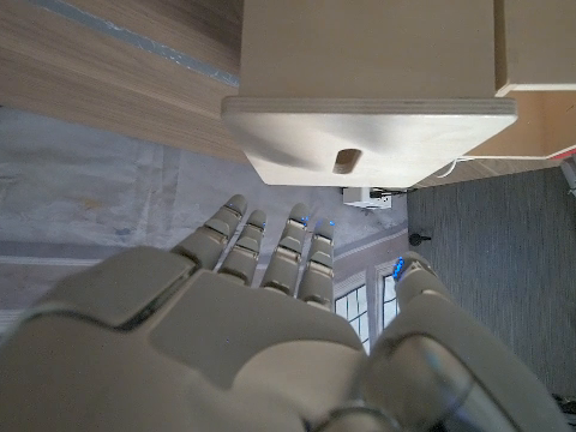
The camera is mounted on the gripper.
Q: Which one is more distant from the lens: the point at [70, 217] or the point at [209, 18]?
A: Of the pair the point at [70, 217] and the point at [209, 18], the one farther out is the point at [70, 217].
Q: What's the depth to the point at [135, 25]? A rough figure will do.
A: In camera coordinates, the point at [135, 25] has a depth of 0.23 m.
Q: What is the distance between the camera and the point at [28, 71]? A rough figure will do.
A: Looking through the camera, the point at [28, 71] is about 0.30 m away.
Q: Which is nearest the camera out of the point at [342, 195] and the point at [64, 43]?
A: In the comparison between the point at [342, 195] and the point at [64, 43], the closer to the camera is the point at [64, 43].
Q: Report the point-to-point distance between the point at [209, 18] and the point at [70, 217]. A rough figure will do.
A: The point at [70, 217] lies at a distance from the point at [209, 18] of about 0.35 m.
